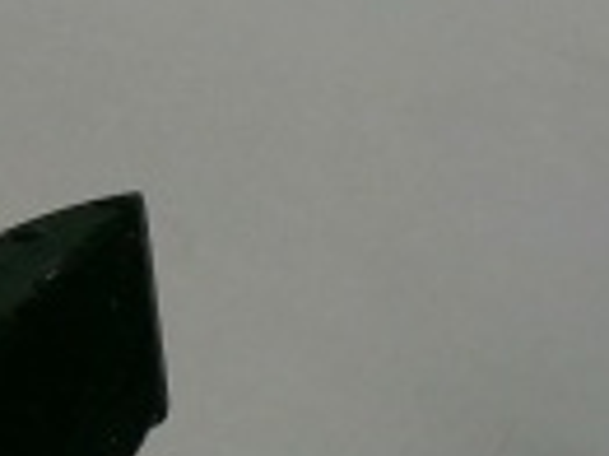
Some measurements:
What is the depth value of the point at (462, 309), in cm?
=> Depth: 17.1 centimetres.
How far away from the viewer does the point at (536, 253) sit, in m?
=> 0.174 metres or so.
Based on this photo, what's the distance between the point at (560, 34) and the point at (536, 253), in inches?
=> My estimate is 2.4 inches.
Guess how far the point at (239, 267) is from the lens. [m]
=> About 0.193 metres from the camera.
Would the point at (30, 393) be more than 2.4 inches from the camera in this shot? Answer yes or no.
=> yes
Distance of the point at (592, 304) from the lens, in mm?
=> I'd estimate 163 millimetres.
